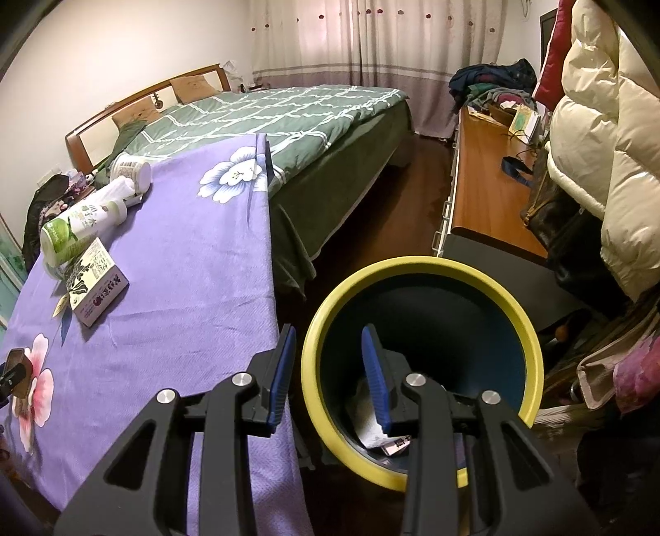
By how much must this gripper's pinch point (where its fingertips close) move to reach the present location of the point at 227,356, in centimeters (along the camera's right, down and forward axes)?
(-6.8, 2.1, 2.3)

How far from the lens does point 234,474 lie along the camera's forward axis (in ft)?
0.132

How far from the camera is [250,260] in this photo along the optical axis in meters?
0.209

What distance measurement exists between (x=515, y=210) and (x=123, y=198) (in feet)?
2.757

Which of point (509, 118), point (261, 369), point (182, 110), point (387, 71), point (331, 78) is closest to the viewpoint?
point (261, 369)

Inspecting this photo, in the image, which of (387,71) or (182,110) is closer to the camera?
(182,110)

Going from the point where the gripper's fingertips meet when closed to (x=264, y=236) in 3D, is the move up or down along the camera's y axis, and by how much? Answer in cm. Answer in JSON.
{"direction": "up", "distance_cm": 6.7}

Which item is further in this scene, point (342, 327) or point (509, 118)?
point (509, 118)

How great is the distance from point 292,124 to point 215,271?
1006 mm

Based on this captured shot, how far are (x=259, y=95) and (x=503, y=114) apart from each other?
1.986 meters

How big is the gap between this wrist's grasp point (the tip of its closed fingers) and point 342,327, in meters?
0.126

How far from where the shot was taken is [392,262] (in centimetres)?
26.2

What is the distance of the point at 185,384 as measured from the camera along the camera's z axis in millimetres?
140

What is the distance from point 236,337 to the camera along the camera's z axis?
161 millimetres

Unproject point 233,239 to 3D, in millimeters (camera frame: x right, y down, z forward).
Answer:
(-90, -29, 231)

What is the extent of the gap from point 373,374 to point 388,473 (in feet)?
0.398

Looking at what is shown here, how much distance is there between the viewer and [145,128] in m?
1.402

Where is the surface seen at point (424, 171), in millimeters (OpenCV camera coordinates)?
(786, -798, 1834)

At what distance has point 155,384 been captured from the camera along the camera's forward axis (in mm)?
138

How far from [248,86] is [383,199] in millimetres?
2565

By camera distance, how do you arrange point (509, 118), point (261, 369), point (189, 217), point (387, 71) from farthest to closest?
1. point (387, 71)
2. point (509, 118)
3. point (189, 217)
4. point (261, 369)

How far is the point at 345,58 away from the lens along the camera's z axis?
205.9cm

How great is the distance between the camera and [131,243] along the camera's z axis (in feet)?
0.834

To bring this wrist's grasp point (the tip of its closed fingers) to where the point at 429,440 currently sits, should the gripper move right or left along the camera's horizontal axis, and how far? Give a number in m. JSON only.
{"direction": "right", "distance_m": 0.025}

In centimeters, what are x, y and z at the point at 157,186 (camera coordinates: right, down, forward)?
(-29.3, -14.5, 34.9)

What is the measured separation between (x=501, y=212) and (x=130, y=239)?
74.6 cm

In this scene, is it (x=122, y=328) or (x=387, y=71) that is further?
(x=387, y=71)
